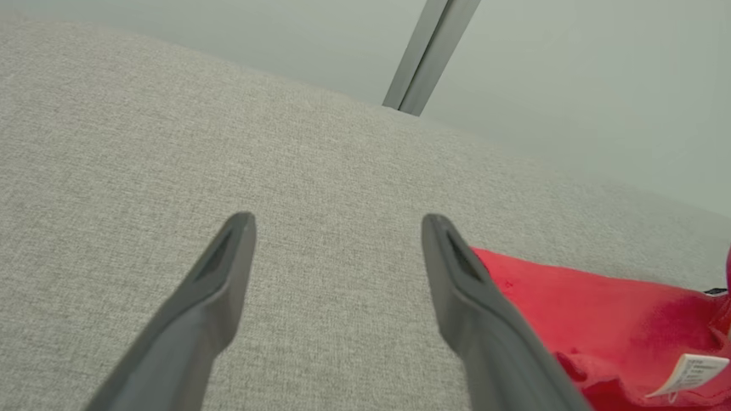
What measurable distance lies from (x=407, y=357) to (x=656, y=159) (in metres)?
0.897

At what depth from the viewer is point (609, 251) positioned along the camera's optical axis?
0.343 metres

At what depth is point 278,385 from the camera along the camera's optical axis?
168 millimetres

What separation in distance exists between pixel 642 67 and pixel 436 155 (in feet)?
1.956

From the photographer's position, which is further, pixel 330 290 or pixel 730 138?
pixel 730 138

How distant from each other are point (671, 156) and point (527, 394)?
1012 mm

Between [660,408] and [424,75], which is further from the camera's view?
[424,75]

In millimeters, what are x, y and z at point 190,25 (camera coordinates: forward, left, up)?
(611, 269, 281)

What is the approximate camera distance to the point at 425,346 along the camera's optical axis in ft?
0.687

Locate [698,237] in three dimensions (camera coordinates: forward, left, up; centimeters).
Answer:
(45.4, -35.0, -3.3)

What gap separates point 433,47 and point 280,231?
1.821 ft

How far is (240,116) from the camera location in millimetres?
302

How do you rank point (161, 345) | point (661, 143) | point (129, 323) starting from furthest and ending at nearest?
point (661, 143) > point (129, 323) > point (161, 345)

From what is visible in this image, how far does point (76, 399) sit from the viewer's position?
136 mm

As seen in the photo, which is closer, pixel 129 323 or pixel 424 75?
pixel 129 323

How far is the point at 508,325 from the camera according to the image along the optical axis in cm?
7.6

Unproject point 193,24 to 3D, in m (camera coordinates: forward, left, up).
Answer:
(0.610, 0.265, 0.283)

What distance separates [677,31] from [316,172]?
0.748 m

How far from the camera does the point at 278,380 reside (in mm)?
170

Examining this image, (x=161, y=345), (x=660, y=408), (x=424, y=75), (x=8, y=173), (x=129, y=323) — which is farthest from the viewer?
(x=424, y=75)

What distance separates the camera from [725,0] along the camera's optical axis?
68.3 centimetres

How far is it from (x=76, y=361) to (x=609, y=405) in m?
0.248

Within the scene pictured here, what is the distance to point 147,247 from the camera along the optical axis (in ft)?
0.622
